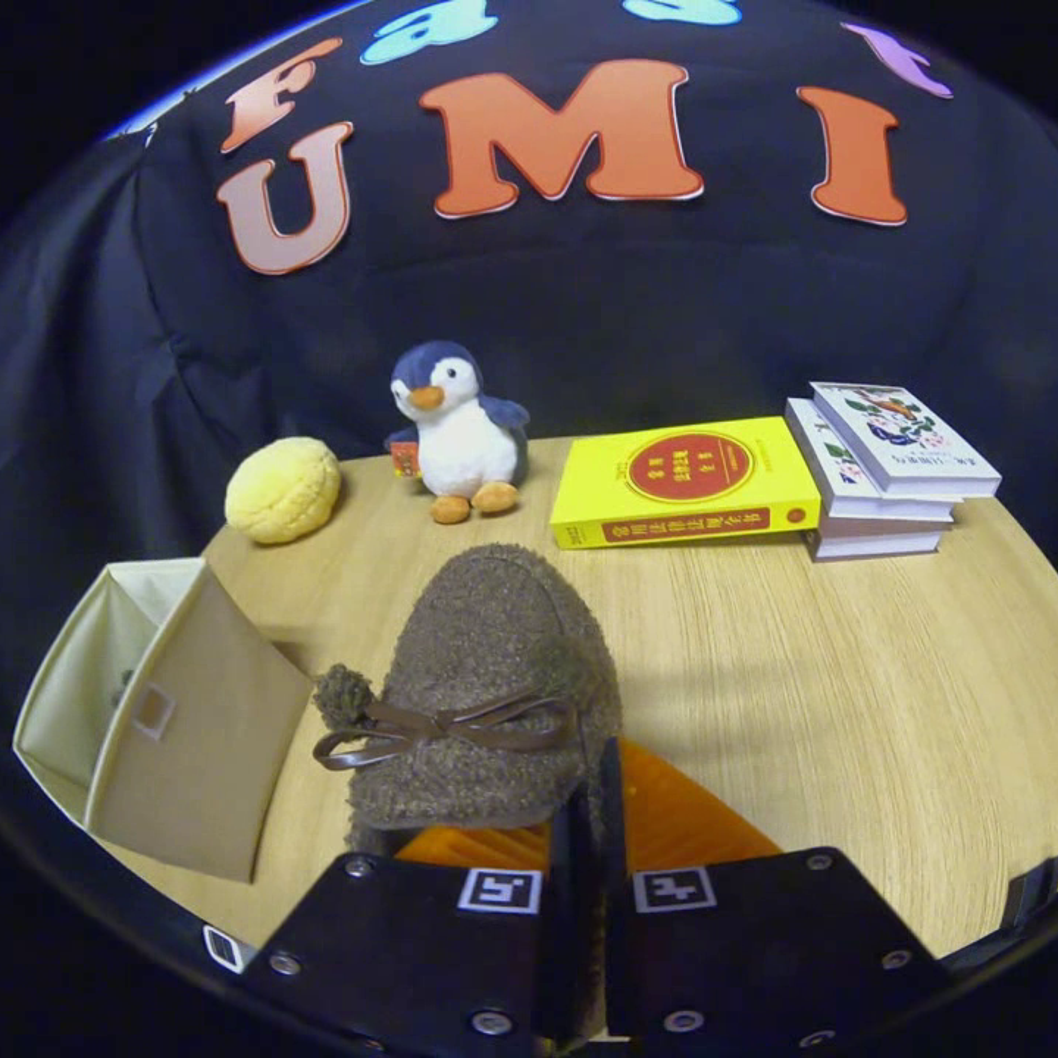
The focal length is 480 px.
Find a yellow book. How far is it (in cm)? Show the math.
Position in the image: (684, 481)
Edges: (558, 493), (809, 471)
Apparent span = sqrt((809 - 558)^2 + (493 - 471)^2) = 252 px
Physical span: about 26.0 cm
Distance from the camera = focal length * physical span / apparent span = 480 * 26.0 / 252 = 49.5 cm
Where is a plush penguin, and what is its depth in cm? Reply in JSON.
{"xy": [454, 434], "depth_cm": 50.9}
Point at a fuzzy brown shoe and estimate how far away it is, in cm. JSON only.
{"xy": [497, 676], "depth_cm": 13.7}
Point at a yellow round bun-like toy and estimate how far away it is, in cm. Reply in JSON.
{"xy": [282, 488], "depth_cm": 50.2}
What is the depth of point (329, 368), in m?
0.732
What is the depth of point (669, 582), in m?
0.441
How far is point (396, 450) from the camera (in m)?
0.545
